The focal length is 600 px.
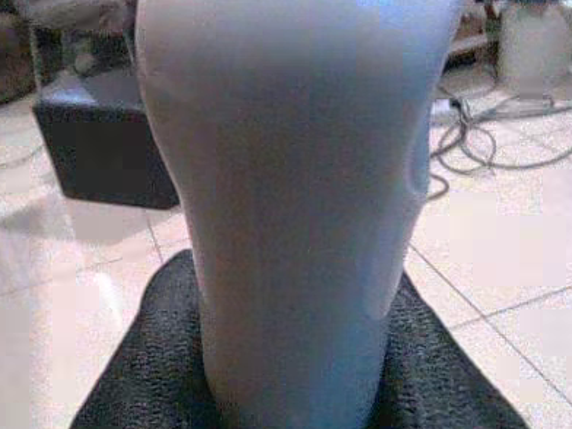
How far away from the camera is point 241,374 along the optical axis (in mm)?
57

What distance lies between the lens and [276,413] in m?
0.058

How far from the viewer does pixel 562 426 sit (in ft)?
2.970

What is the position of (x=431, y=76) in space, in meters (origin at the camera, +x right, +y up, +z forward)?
(0.014, 0.013, 0.059)

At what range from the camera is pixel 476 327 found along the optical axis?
1075 mm

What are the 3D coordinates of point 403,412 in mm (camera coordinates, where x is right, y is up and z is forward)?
(12, -20, 61)

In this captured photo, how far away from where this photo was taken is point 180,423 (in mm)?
56

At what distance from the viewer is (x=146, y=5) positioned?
0.195 ft

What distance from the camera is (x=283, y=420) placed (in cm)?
5.8

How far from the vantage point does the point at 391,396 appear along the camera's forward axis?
0.205 ft

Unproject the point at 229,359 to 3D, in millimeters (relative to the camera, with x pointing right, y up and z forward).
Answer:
(-6, -14, 57)

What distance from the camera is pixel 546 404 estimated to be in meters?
0.939
